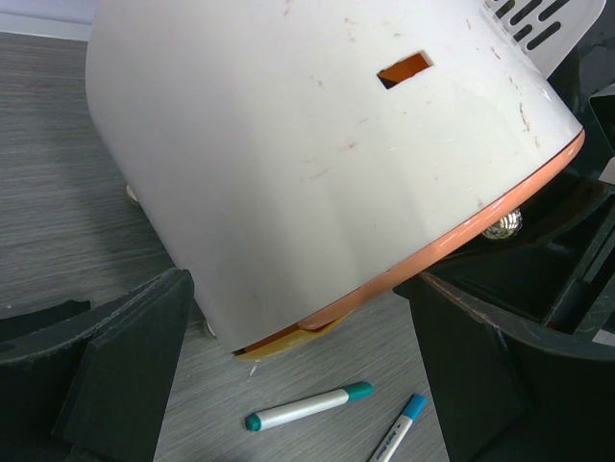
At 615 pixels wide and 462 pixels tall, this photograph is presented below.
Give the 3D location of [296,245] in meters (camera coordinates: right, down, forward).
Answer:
(-0.004, 0.005, 0.139)

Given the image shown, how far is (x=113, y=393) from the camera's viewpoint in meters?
0.090

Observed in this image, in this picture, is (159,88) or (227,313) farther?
(227,313)

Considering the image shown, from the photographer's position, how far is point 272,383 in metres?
0.313

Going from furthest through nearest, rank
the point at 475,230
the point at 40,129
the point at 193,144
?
the point at 40,129
the point at 193,144
the point at 475,230

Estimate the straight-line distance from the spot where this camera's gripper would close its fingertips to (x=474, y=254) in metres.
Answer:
0.116

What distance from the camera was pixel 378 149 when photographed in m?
0.130

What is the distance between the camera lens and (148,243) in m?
0.304

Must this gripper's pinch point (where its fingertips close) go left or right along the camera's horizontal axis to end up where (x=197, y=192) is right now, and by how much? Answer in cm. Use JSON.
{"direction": "left", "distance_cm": 4.3}

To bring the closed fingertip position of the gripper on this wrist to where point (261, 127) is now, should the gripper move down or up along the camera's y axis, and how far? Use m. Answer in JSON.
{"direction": "up", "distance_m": 0.057}

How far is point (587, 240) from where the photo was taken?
0.609 ft

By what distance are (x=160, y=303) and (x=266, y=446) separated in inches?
8.93

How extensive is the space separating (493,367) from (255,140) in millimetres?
105

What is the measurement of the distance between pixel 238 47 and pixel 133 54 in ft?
0.176

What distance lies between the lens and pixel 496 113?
0.450 feet

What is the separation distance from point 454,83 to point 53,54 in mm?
344

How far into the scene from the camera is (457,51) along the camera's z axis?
0.463 ft

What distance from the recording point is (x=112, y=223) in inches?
11.62

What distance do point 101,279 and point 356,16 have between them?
24.7 cm

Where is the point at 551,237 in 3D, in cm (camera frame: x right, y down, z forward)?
(12.3, 0.2, 19.0)

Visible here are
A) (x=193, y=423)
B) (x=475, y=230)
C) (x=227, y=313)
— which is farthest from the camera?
(x=193, y=423)

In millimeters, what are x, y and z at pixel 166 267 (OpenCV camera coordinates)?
(-115, 27, 304)

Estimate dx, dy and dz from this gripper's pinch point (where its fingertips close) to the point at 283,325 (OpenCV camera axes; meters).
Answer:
(-0.007, 0.019, 0.003)

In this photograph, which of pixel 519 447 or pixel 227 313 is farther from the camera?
pixel 227 313

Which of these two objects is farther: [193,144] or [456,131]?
[193,144]

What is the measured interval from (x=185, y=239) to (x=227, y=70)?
0.076m

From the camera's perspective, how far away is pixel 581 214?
0.597 ft
